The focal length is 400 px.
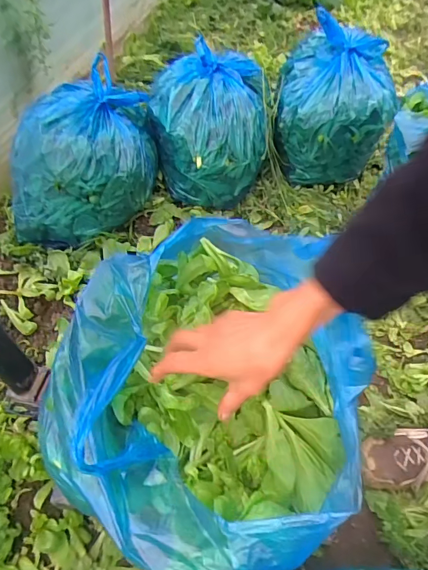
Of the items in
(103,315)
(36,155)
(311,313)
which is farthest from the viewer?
(36,155)

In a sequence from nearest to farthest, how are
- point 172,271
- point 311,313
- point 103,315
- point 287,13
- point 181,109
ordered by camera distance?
1. point 311,313
2. point 103,315
3. point 172,271
4. point 181,109
5. point 287,13

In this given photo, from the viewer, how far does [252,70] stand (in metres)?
1.078

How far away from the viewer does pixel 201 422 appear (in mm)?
527

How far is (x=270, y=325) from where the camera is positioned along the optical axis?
36.4 centimetres

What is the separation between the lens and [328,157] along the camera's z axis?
1096mm

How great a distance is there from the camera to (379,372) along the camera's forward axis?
848 millimetres

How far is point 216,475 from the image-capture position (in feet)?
1.601

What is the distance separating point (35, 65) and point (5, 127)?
7.60 inches

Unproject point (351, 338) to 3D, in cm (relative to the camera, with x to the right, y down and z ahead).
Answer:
(13.2, 5.2, 38.4)

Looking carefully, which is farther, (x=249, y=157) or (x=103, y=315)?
(x=249, y=157)

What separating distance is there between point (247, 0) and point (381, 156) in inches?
47.22

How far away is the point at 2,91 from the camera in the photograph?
111.5 cm

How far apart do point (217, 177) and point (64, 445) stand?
2.509ft

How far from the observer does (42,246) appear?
102.4cm

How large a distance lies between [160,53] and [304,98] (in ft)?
2.828

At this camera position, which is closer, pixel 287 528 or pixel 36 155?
pixel 287 528

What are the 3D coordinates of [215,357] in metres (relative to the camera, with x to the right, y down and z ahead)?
(0.002, 0.070, 0.387)

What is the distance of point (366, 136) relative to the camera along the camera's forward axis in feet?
3.562

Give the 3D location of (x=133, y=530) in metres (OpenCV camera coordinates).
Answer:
(-0.084, 0.257, 0.412)

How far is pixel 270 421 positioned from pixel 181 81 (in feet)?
2.916

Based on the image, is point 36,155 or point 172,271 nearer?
point 172,271

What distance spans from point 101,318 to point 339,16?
2.113 m
